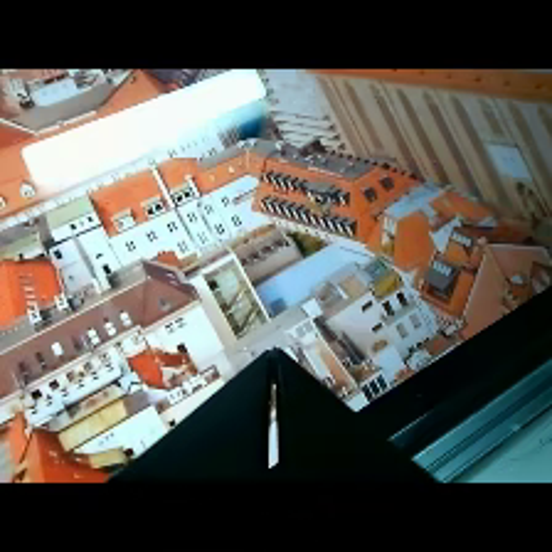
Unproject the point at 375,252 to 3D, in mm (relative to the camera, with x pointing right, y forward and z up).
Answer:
(105, 527, 29)

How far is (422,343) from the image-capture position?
53.1cm

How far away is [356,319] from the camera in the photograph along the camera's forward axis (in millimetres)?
513

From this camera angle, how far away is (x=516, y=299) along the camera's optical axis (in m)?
0.561

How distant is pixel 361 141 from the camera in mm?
538

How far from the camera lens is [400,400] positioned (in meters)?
0.522

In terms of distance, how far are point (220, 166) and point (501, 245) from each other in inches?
10.80

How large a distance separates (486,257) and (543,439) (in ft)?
0.574

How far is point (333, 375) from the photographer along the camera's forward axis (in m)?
0.497

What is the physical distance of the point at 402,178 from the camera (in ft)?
1.779

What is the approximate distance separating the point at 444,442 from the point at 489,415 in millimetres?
52

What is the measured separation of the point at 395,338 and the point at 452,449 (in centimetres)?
11.3

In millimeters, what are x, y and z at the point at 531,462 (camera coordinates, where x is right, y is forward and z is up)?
(248, 537, -160)

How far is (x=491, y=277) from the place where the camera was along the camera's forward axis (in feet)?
1.820

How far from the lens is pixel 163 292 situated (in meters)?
0.462

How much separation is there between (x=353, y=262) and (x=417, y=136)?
0.439 ft

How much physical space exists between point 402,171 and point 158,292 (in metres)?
0.253

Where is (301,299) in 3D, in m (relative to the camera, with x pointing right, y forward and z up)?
(0.037, 0.499, -0.012)
